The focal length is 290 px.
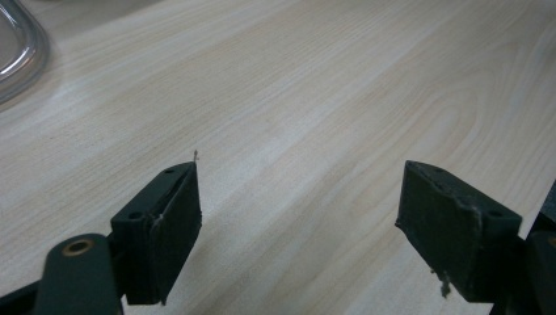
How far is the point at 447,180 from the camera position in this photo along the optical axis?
0.255ft

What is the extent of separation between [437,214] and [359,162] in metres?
0.072

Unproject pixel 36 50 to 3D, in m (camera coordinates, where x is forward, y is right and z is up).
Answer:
(0.149, -0.127, 0.056)

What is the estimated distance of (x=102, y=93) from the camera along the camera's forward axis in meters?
0.145

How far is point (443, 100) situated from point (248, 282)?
6.15 inches

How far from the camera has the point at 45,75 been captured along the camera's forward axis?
5.74 inches

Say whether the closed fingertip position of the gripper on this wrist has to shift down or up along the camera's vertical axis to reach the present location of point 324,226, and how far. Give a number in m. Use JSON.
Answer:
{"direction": "down", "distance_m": 0.023}

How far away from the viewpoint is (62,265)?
0.177 ft

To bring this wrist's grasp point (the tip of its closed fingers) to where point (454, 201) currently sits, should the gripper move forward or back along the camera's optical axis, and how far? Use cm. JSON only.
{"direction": "back", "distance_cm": 4.5}

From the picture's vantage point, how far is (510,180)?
154 millimetres

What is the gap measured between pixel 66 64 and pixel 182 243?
13.3 cm

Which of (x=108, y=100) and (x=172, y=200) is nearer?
(x=172, y=200)

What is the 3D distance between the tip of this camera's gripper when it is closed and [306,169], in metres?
0.026

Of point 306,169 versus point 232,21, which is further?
point 232,21

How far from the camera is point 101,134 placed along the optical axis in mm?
134

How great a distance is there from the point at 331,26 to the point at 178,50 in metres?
0.103

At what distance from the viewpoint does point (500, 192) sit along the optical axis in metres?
0.149

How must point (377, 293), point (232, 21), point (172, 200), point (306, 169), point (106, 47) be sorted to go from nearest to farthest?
point (172, 200) < point (377, 293) < point (306, 169) < point (106, 47) < point (232, 21)

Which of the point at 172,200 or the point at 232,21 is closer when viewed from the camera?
the point at 172,200

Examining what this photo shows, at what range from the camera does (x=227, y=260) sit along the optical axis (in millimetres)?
115

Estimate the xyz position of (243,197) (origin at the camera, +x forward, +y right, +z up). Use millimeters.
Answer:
(129, -16, -18)

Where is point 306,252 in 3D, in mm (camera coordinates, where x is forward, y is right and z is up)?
(121, 12, -40)

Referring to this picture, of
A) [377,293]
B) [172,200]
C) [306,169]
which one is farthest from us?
[306,169]

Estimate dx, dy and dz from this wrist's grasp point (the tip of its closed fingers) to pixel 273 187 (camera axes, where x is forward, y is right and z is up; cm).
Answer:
(2.0, -1.2, -0.6)

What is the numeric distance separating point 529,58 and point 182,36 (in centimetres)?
24.6

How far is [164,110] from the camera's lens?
0.145 meters
